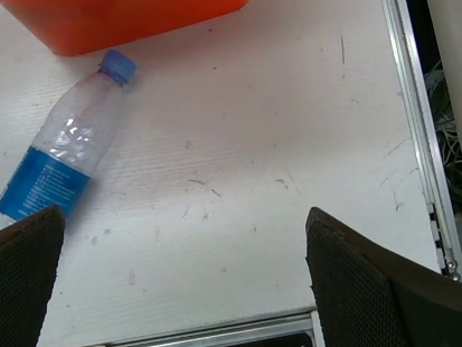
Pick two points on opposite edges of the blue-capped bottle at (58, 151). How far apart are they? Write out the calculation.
Real size ~ 6.1 cm
Endpoints: (34, 137), (93, 172)
Apparent size = sqrt((93 - 34)**2 + (172 - 137)**2) = 69 px
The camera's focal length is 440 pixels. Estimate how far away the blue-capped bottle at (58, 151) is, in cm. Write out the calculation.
Depth = focal length * real size / apparent size = 440 * 6.1 / 69 = 38.9 cm
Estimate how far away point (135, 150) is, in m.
0.450
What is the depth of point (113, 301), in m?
0.434
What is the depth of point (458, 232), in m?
0.482
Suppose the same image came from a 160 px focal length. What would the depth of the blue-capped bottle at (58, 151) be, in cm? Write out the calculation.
Depth = focal length * real size / apparent size = 160 * 6.1 / 69 = 14.1 cm
